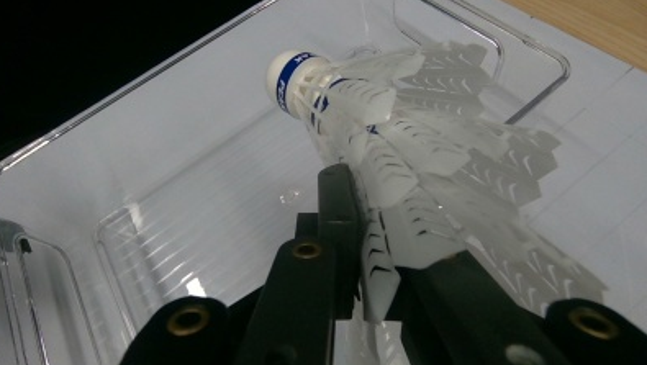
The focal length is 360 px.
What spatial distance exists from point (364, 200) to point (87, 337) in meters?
0.223

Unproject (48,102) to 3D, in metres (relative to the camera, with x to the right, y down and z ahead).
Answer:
(-0.261, -0.076, 0.337)

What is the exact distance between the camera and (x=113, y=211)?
25.9 centimetres

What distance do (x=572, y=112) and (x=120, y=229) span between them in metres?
0.317

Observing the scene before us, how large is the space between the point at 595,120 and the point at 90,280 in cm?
34.8

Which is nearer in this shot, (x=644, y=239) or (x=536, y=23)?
(x=644, y=239)

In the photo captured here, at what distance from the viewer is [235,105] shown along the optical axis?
0.288 metres

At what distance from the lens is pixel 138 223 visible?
0.250 meters

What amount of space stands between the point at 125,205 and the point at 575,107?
32.0 centimetres

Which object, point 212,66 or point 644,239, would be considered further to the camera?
point 212,66

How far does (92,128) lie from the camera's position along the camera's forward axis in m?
0.306

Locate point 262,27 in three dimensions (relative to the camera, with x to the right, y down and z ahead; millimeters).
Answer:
(-56, -143, 328)

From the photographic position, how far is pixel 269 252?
0.221 meters

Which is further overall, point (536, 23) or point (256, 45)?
point (256, 45)

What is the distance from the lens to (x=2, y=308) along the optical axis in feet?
0.790

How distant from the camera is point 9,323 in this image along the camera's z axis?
9.25 inches

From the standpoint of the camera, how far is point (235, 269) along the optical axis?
0.723 ft

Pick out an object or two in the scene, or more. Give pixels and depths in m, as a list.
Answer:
- bin (102, 138): 0.299 m
